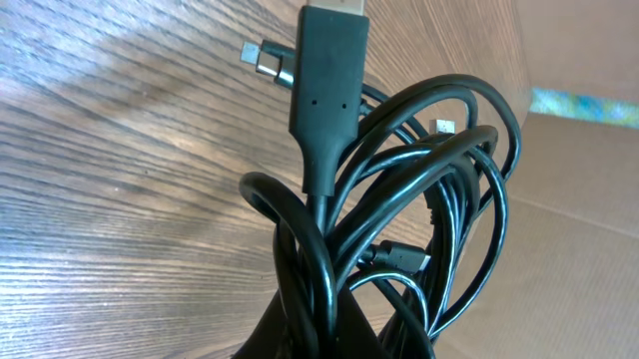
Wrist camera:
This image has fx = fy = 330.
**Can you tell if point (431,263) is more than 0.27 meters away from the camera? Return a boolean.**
false

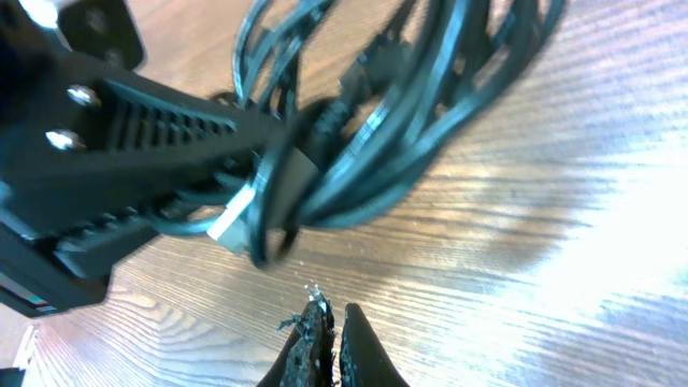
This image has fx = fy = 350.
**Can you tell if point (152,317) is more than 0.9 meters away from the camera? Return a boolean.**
false

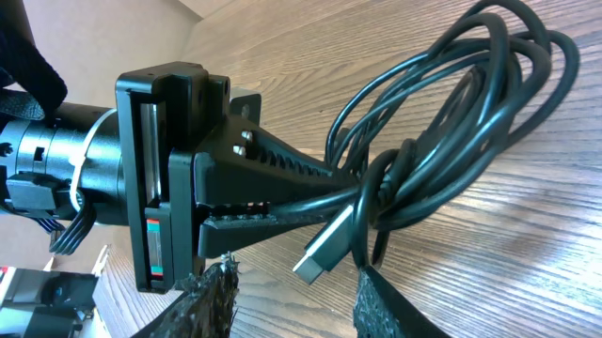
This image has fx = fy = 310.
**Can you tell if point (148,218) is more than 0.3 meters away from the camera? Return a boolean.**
false

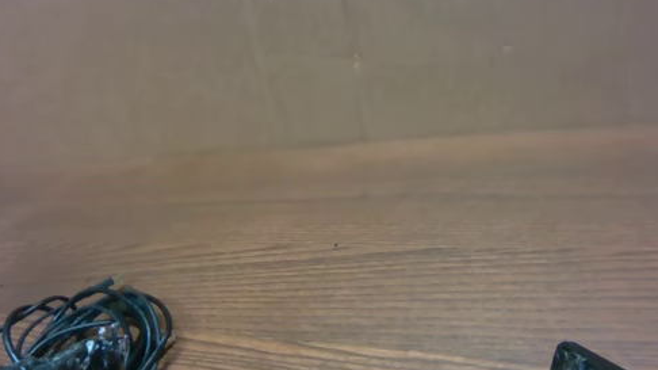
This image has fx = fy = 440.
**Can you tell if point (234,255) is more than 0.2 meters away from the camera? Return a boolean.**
true

